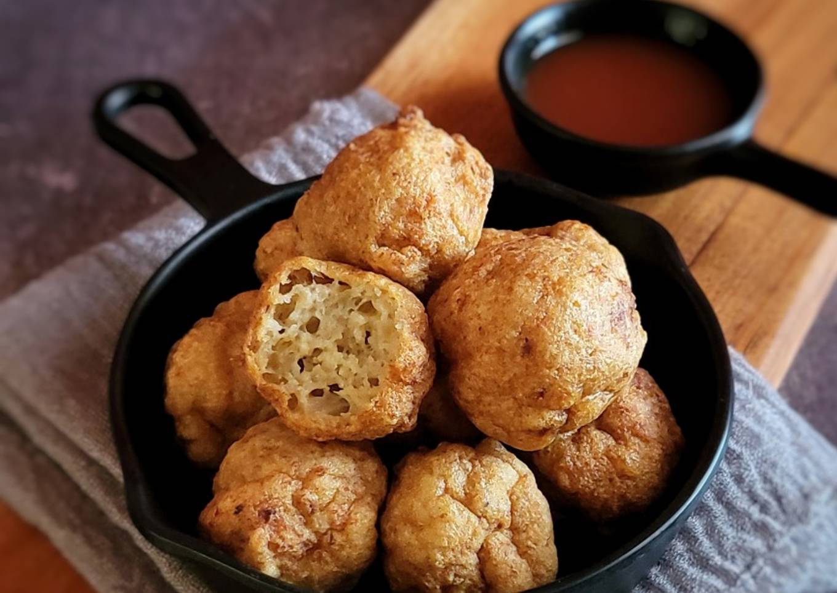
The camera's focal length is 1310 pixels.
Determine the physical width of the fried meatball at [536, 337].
The physical width of the fried meatball at [536, 337] comes out to 45 mm.
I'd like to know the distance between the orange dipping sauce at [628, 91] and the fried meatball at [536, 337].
The Euclidean distance from the orange dipping sauce at [628, 91] to the fried meatball at [536, 337] measures 181 mm.
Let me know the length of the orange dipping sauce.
The length of the orange dipping sauce is about 66 mm.
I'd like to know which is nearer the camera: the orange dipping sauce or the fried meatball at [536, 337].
Measured from the camera, the closer of the orange dipping sauce and the fried meatball at [536, 337] is the fried meatball.
